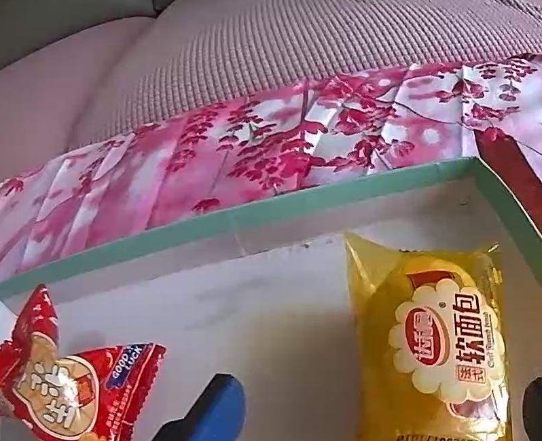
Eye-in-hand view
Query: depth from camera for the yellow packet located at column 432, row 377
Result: 9.6 cm
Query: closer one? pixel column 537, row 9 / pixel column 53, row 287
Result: pixel column 53, row 287
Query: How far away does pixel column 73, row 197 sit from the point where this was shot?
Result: 30.0 cm
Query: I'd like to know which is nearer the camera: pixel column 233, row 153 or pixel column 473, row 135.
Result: pixel column 473, row 135
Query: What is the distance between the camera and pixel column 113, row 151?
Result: 33.1 cm
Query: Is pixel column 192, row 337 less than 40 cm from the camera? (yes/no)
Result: yes
